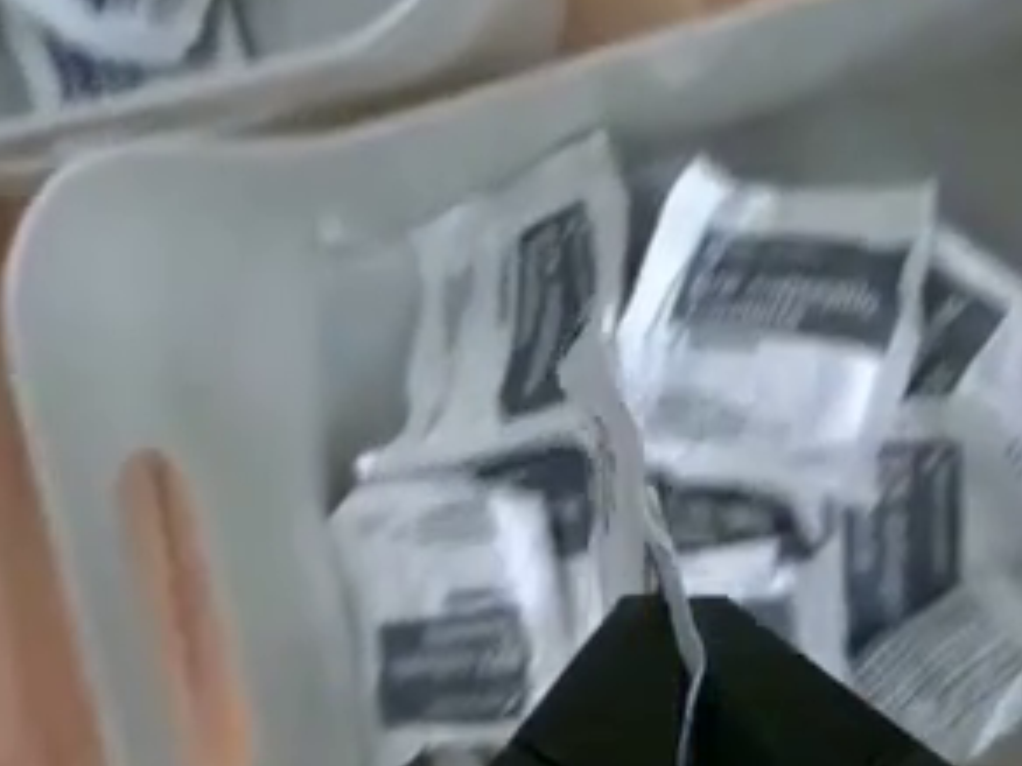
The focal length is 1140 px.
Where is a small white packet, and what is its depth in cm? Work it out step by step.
Position in the image: (782, 281)
Opposite edges: (627, 306), (919, 342)
Apparent size = √((919 - 627)² + (342 - 306)²) = 294 px
Actual size ≈ 4.8 cm
Depth = focal length · actual size / apparent size = 1140 · 4.8 / 294 = 18.6 cm
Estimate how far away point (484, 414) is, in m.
0.202
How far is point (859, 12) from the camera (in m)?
0.161
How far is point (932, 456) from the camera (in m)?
0.185
